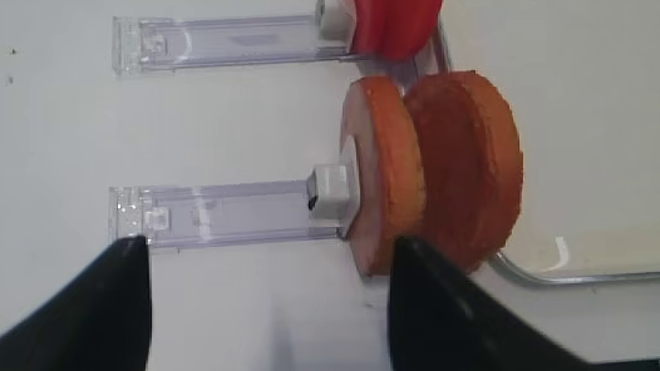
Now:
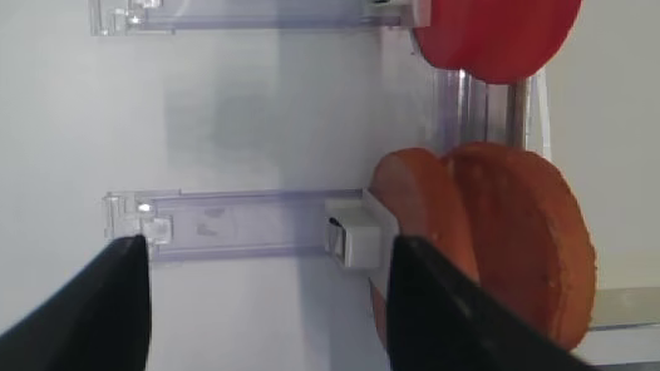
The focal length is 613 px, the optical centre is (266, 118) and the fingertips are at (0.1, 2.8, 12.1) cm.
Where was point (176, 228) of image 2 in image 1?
[173, 219]
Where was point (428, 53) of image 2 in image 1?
[356, 44]
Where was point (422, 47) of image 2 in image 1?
[354, 44]
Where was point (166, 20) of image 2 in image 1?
[169, 61]
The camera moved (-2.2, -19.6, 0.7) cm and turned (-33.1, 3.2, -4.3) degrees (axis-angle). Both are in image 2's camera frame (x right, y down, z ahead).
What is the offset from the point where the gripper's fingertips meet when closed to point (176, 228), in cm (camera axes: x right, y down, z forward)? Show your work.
Same point in image 1: (173, 219)
Lens distortion: small
With the camera's turn undone = (173, 219) rotated by (33.1, -3.2, 4.3) degrees = (134, -162)
Parallax in y = -162 − 228 = -390 px
Pixels from centre = -162 − 118 = -280 px
Depth = (focal length × move down − pixels from centre × move ahead) ÷ parallax = (613 × (-19.6) − (-280) × 0.7) ÷ (-390) = (-12014.8 − (-196)) ÷ (-390) = -11818.8 ÷ (-390) = 30.3 cm
Right of the camera = (x − centre x) × depth ÷ focal length = (176 − 266) × 30.3 ÷ 613 = -4.4 cm
Down from the camera = (y − centre y) × depth ÷ focal length = (228 − 118) × 30.3 ÷ 613 = 5.4 cm
From the fingertips = (right, down, depth) − fingertips = (-4.4, 5.4, 30.3) − (0.1, 2.8, 12.1) = (-4.5, 2.6, 18.2) cm
Between the fingers? no
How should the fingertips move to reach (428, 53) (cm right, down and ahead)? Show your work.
Same point in image 1: (356, 44)
Lens distortion: small
With the camera's turn undone = (356, 44) rotated by (33.1, -3.2, 4.3) degrees = (364, -384)
Parallax in y = -384 − 53 = -437 px
Pixels from centre = -384 − 118 = -502 px
Depth = (focal length × move down − pixels from centre × move ahead) ÷ parallax = (613 × (-19.6) − (-502) × 0.7) ÷ (-437) = (-12014.8 − (-351.4)) ÷ (-437) = -11663.4 ÷ (-437) = 26.7 cm
Right of the camera = (x − centre x) × depth ÷ focal length = (428 − 266) × 26.7 ÷ 613 = 7.1 cm
Down from the camera = (y − centre y) × depth ÷ focal length = (53 − 118) × 26.7 ÷ 613 = -2.8 cm
From the fingertips = (right, down, depth) − fingertips = (7.1, -2.8, 26.7) − (0.1, 2.8, 12.1) = (7.0, -5.6, 14.6) cm
Between the fingers? no
